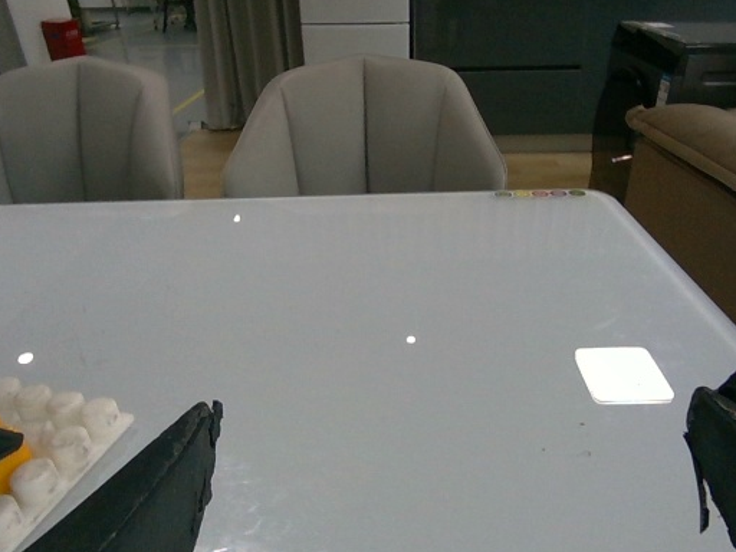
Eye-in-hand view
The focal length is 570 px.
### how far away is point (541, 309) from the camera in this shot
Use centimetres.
Depth: 60.1 cm.

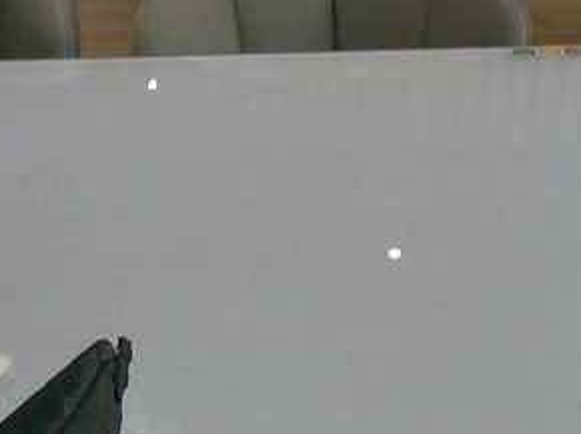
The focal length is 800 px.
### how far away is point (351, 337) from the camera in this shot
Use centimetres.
Depth: 49.1 cm.

